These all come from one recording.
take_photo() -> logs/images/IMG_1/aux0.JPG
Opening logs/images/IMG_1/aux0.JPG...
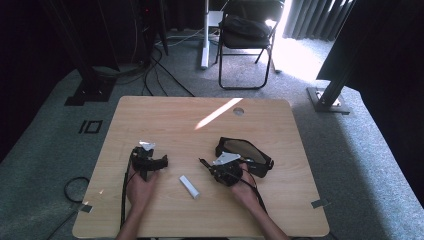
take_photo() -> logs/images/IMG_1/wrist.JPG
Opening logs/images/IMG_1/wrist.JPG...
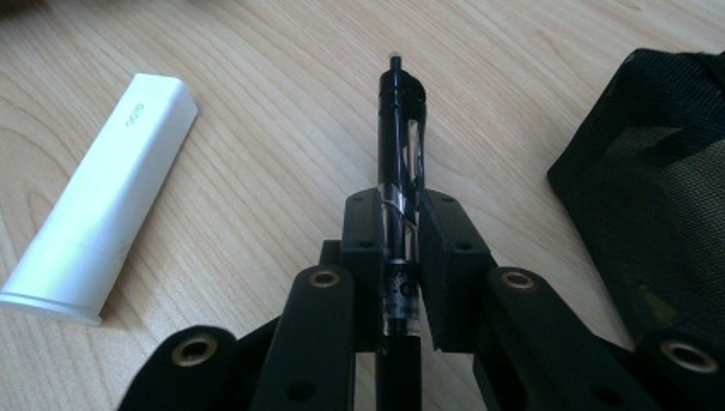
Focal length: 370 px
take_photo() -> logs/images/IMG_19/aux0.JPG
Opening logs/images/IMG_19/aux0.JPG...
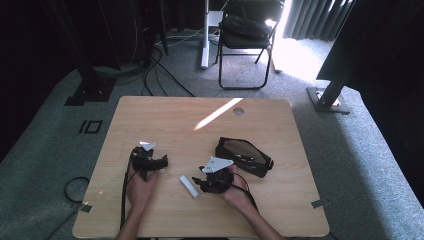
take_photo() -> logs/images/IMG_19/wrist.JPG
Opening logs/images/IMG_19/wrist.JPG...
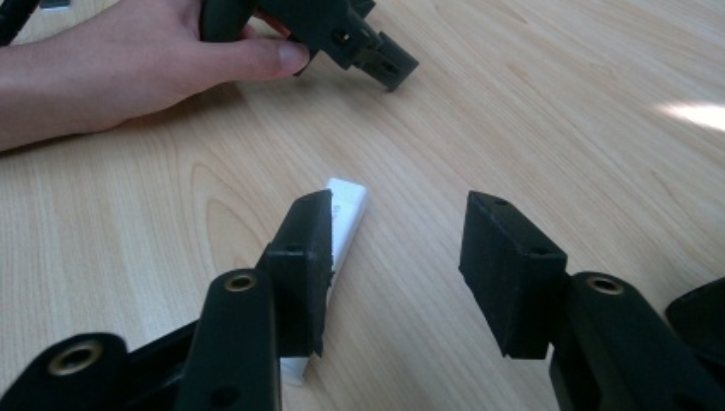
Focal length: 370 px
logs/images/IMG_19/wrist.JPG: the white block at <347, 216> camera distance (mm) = 168
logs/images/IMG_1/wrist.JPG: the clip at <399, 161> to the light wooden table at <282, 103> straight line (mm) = 74
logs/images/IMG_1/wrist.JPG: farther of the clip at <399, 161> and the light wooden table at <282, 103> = light wooden table
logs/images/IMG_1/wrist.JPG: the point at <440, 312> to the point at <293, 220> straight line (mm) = 73
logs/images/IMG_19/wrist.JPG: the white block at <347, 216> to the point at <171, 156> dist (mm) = 116
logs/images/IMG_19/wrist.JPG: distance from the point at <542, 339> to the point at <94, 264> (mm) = 188
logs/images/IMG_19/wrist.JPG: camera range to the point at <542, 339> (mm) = 77
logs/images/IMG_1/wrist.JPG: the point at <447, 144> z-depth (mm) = 154
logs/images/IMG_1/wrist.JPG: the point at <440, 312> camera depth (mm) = 79
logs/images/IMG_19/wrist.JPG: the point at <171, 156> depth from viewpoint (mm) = 212
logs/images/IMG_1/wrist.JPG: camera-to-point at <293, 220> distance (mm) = 136
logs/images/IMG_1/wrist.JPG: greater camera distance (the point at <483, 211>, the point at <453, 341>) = point at <483, 211>
